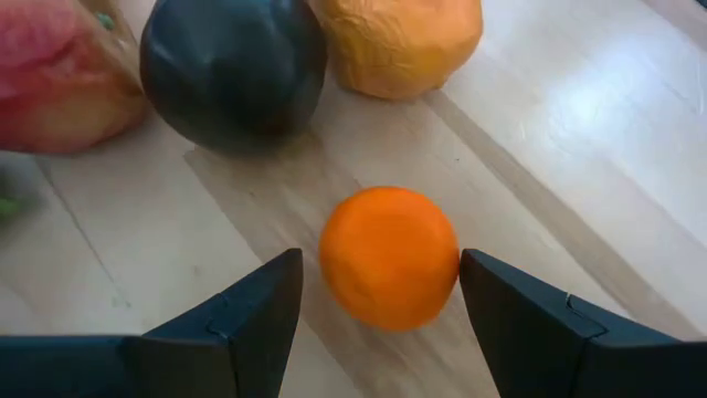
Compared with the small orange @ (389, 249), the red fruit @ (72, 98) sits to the left in the photo.
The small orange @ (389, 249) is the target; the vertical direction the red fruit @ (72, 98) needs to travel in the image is down.
